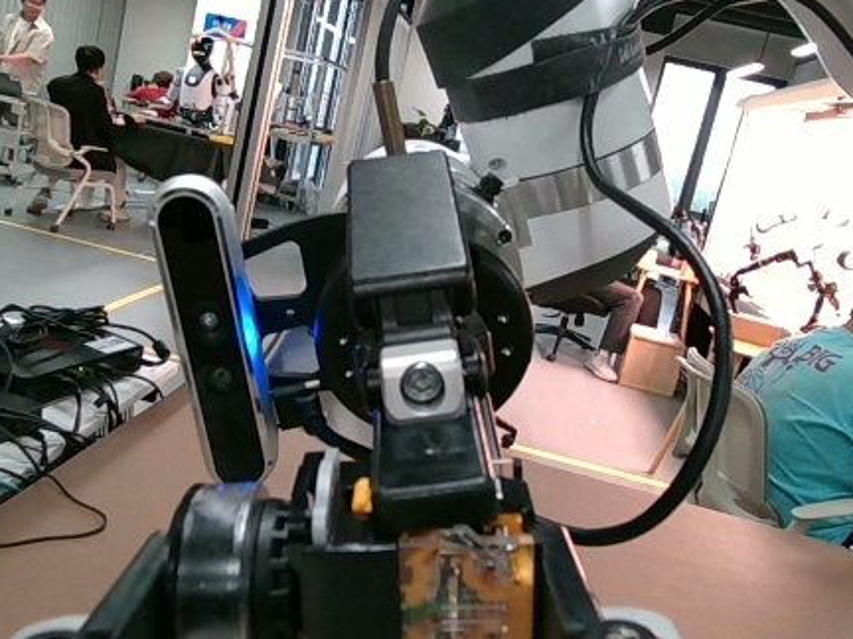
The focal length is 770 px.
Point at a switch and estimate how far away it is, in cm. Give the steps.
Location: (461, 612)
Opposite edges: (403, 617), (532, 617)
Apparent size = 532 - 403 = 129 px
Real size ≈ 2.2 cm
Distance from the camera = focal length × real size / apparent size = 770 × 2.2 / 129 = 13.1 cm
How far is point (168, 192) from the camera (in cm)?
21.7
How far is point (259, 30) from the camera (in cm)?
127.6
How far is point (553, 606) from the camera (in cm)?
12.4
